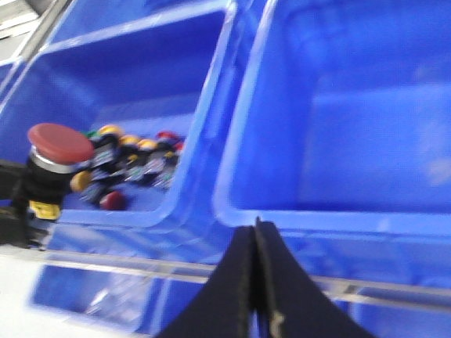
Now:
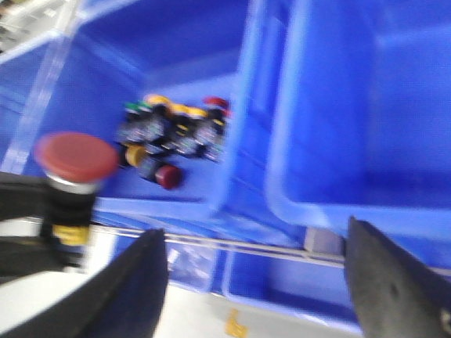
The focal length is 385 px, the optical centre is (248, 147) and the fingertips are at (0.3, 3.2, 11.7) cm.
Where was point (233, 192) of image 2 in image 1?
[183, 204]
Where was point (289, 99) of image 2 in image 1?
[238, 127]
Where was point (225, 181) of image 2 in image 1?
[176, 192]
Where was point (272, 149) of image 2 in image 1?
[222, 163]
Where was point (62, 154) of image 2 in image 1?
[49, 138]
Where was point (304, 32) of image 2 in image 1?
[256, 78]
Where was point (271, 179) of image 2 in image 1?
[218, 190]
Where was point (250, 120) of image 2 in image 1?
[203, 146]
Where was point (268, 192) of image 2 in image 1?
[215, 202]
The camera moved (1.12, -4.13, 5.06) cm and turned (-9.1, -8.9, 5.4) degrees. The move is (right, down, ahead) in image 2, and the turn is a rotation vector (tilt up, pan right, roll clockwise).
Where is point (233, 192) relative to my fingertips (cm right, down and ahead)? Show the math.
Same point in image 1: (183, 204)
Lens distortion: small
Corrected for the turn = (183, 204) rotated by (9.1, 8.9, -5.4) degrees = (246, 145)
Parallax in y = 145 - 192 = -47 px
Pixels from centre = 145 - 147 = -2 px
Depth = (focal length * move down - pixels from centre * move ahead) / parallax = (385 * (-4.13) - (-2) * 5.06) / (-47) = (-1590.05 - (-10.12)) / (-47) = -1579.93 / (-47) = 33.6 cm
Right of the camera = (x - centre x) * depth / focal length = (233 - 248) * 33.6 / 385 = -1.3 cm
Down from the camera = (y - centre y) * depth / focal length = (192 - 147) * 33.6 / 385 = 3.9 cm
From the fingertips = (right, down, depth) - fingertips = (-1.3, 3.9, 33.6) - (0.3, 3.2, 11.7) = (-1.6, 0.7, 21.9) cm
Is that point where the fingertips would close? no
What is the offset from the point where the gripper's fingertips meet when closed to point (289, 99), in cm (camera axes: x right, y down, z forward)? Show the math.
Same point in image 1: (238, 127)
Lens distortion: small
Corrected for the turn = (238, 127) rotated by (9.1, 8.9, -5.4) degrees = (294, 62)
Parallax in y = 62 - 99 = -37 px
Pixels from centre = 62 - 147 = -85 px
Depth = (focal length * move down - pixels from centre * move ahead) / parallax = (385 * (-4.13) - (-85) * 5.06) / (-37) = (-1590.05 - (-430.1)) / (-37) = -1159.95 / (-37) = 31.4 cm
Right of the camera = (x - centre x) * depth / focal length = (289 - 248) * 31.4 / 385 = 3.3 cm
Down from the camera = (y - centre y) * depth / focal length = (99 - 147) * 31.4 / 385 = -3.9 cm
From the fingertips = (right, down, depth) - fingertips = (3.3, -3.9, 31.4) - (0.3, 3.2, 11.7) = (3.0, -7.1, 19.7) cm
Is that point where the fingertips would close? no
